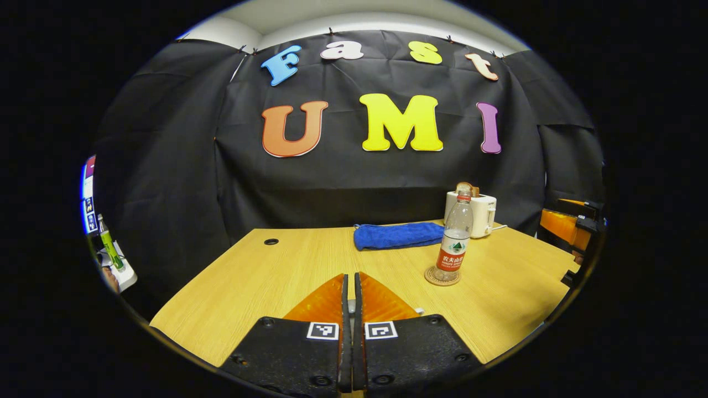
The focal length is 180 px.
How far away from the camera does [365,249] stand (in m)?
0.52

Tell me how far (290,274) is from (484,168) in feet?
2.95

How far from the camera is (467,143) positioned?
621 mm

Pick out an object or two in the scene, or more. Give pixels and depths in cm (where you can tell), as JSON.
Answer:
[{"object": "white toaster", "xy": [482, 213], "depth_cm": 47.5}, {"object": "clear water bottle", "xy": [454, 237]}, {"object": "wooden table", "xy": [249, 276], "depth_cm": 33.6}, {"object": "round coaster", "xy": [436, 281], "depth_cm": 31.7}, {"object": "folded blue towel", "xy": [398, 235], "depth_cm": 55.2}]

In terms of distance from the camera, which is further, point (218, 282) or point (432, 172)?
point (432, 172)

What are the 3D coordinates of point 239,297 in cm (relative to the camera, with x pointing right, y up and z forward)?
(-22.7, -21.7, 25.2)

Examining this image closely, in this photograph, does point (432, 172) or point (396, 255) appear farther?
point (432, 172)

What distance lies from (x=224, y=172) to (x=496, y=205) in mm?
1312

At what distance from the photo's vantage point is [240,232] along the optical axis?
71.6cm

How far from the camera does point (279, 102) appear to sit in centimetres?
64.0

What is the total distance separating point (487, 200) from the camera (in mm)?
469

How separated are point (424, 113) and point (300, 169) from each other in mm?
580

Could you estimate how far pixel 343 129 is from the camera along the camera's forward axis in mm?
653

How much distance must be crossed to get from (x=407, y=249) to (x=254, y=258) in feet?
1.50

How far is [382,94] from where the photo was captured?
1.989 ft

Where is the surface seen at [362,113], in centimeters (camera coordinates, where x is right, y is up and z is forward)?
(4.0, 41.1, 63.5)

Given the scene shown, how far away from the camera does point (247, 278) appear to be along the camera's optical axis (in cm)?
32.6

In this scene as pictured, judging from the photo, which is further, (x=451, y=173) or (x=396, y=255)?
(x=451, y=173)
